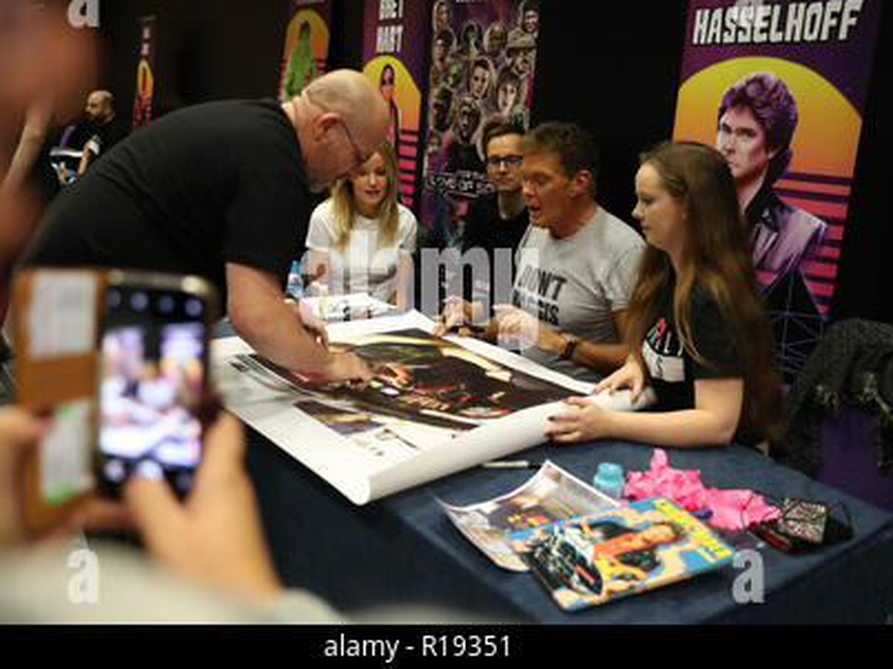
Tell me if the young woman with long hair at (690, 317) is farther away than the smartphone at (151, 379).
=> Yep
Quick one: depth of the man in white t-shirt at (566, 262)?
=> 259.6 centimeters
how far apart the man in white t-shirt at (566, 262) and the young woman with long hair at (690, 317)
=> 79.5 centimeters
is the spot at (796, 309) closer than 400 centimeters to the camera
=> Yep
